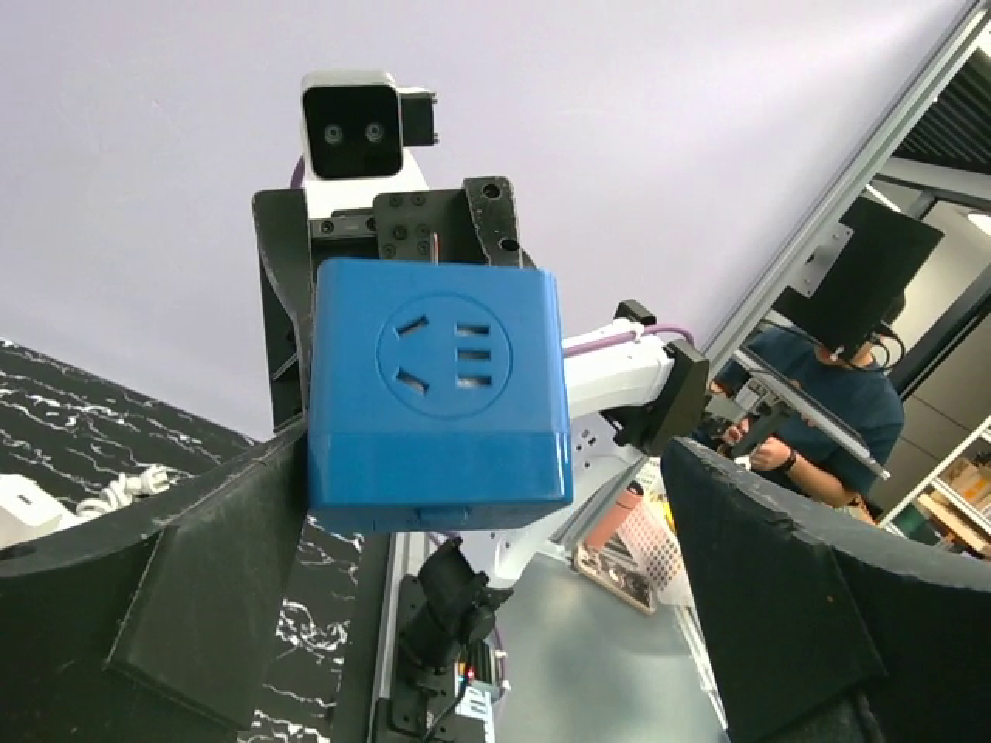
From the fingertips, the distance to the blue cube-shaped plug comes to 26 mm.
